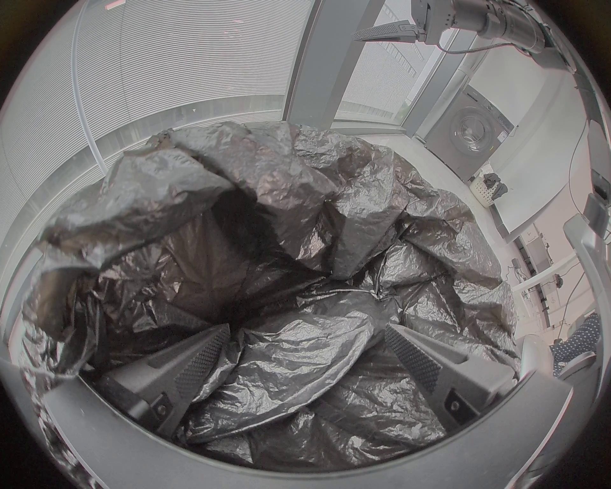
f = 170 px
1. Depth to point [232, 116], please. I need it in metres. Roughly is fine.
Approx. 0.38 metres.
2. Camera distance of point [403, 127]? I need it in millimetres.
Approx. 1171 millimetres.
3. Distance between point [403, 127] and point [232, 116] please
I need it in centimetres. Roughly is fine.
Approx. 155 centimetres.
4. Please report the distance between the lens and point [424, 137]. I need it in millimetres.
Approx. 1306 millimetres.
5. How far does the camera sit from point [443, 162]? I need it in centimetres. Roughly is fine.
Approx. 124 centimetres.
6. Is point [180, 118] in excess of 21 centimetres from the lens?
Yes.
